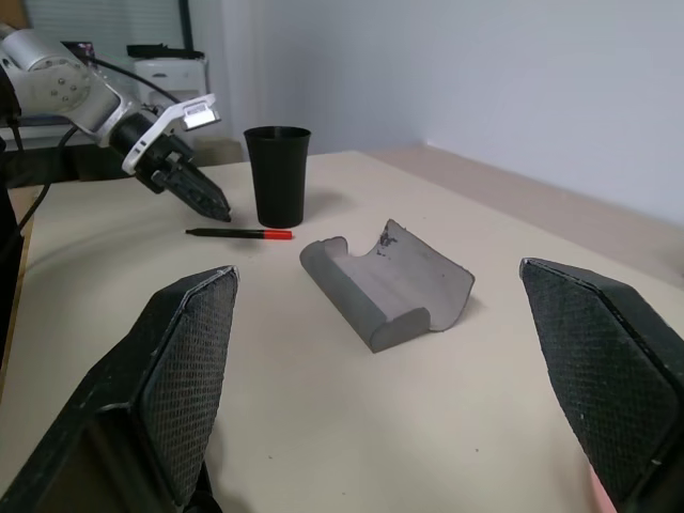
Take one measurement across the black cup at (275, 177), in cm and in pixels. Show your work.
Actual span ≈ 6.4 cm
Endpoints: (253, 177), (305, 177)
Span in the image = 305 - 253 = 52 px
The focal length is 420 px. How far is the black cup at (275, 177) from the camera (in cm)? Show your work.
Depth = focal length × actual span / span in the image = 420 × 6.4 / 52 = 51.7 cm
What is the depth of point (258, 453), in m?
0.25
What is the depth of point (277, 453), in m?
0.25
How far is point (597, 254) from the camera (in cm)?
49.8
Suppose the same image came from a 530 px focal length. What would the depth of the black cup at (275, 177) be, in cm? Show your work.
Depth = focal length × actual span / span in the image = 530 × 6.4 / 52 = 65.2 cm
